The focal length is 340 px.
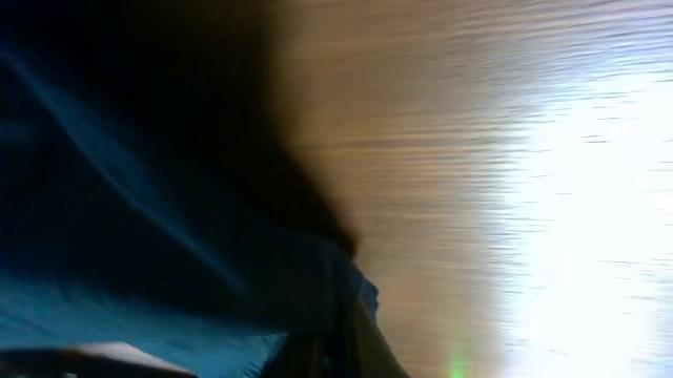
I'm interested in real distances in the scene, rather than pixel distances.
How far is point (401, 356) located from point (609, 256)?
0.128 meters

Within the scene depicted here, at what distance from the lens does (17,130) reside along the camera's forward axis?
145mm

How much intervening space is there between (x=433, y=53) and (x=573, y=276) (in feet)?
0.347

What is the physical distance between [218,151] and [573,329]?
173mm

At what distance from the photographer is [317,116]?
0.114m

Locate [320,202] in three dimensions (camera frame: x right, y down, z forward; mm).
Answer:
(-5, 6, 139)

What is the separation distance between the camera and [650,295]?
0.129 metres

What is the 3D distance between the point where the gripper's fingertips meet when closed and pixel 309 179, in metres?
0.054

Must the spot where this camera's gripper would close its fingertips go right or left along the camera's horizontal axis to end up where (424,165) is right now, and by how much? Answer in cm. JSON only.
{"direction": "right", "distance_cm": 3.1}

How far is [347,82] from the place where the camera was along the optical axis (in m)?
0.104

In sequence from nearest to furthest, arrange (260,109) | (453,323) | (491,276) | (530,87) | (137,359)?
(530,87)
(260,109)
(491,276)
(453,323)
(137,359)

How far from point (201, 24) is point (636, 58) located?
0.385ft

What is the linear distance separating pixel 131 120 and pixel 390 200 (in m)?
0.103

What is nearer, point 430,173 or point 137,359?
point 430,173

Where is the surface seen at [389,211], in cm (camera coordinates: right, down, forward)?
(2.2, 0.9, 13.4)

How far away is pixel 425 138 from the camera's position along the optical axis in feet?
0.361

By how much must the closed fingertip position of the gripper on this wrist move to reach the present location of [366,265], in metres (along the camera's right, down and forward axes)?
(0.015, 0.001, 0.063)

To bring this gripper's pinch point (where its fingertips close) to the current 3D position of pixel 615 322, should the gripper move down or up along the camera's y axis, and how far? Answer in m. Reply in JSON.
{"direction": "down", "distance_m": 0.022}

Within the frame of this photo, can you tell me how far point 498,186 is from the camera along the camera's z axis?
0.115 meters

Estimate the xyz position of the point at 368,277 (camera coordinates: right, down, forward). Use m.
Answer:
(0.017, 0.043, 0.163)

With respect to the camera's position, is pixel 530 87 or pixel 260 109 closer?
pixel 530 87

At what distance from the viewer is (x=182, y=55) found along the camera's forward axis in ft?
0.363

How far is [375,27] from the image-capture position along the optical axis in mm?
93

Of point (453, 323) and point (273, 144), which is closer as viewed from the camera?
point (273, 144)

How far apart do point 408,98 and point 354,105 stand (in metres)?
0.017

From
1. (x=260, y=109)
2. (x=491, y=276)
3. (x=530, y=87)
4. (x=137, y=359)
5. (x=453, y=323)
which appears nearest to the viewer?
(x=530, y=87)

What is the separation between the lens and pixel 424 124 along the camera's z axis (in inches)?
4.21
